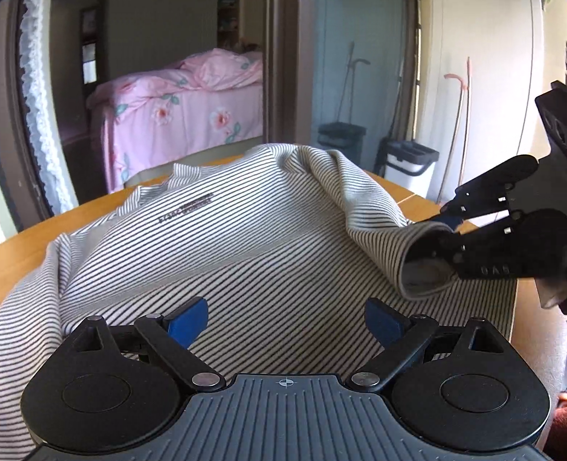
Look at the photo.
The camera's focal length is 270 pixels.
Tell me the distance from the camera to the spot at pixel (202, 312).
Approximately 12.7 cm.

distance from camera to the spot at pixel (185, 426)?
Approximately 4.2 cm.

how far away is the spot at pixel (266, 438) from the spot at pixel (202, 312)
Approximately 9.3 cm.

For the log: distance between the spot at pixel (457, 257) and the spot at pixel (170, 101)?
Approximately 122.8 cm.

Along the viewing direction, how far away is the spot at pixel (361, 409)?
Approximately 4.8 cm.

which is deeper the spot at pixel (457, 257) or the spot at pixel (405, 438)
The spot at pixel (457, 257).

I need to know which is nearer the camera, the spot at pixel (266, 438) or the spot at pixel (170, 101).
The spot at pixel (266, 438).

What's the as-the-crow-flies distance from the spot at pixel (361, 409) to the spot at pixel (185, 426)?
Approximately 3.8 cm.

